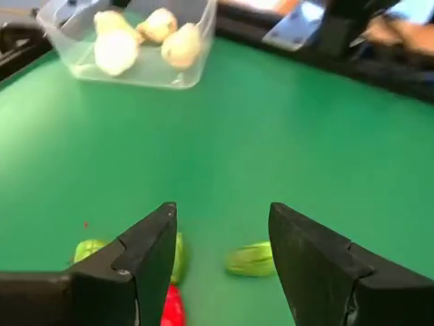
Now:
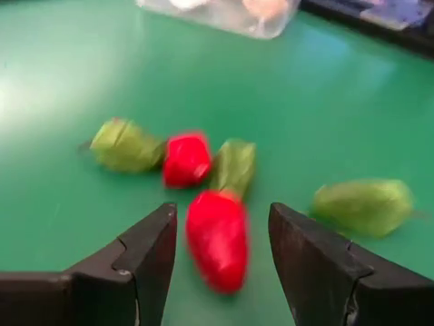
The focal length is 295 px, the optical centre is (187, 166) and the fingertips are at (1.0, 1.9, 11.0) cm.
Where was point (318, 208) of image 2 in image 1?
[228, 269]
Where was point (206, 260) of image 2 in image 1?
out of view
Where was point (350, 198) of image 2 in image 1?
[245, 260]
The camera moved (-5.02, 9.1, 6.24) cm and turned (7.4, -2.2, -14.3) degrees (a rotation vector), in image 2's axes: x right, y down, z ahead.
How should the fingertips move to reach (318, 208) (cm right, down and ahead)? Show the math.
In image 1: (228, 269)
Lens distortion: small
Corrected for the turn = (228, 269) rotated by (-7.4, 2.2, 14.3) degrees = (209, 323)
Shift in y = 323 − 208 = 115 px
Pixels from centre = 323 − 166 = 157 px
Depth = (focal length × move down − pixels from centre × move ahead) / shift = (295 × 9.1 − 157 × 6.24) / 115 = (2684.5 − 979.68) / 115 = 1704.82 / 115 = 14.8 cm
Right of the camera = (x − centre x) × depth / focal length = (318 − 187) × 14.8 / 295 = 6.6 cm
Down from the camera = (y − centre y) × depth / focal length = (208 − 166) × 14.8 / 295 = 2.1 cm
From the fingertips = (right, down, depth) − fingertips = (6.6, 2.1, 14.8) − (1.0, 1.9, 11.0) = (5.6, 0.2, 3.8) cm
Between the fingers? no
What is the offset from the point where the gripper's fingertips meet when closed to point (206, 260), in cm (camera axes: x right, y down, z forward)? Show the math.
In image 1: out of view, so can't triangulate
Depth by eye ≈ 11.6 cm
Right of the camera = (x − centre x) × depth / focal length = (206 − 187) × 11.6 / 295 = 0.7 cm
Down from the camera = (y − centre y) × depth / focal length = (260 − 166) × 11.6 / 295 = 3.7 cm
From the fingertips = (right, down, depth) − fingertips = (0.7, 3.7, 11.6) − (1.0, 1.9, 11.0) = (-0.3, 1.8, 0.6) cm
Between the fingers? no
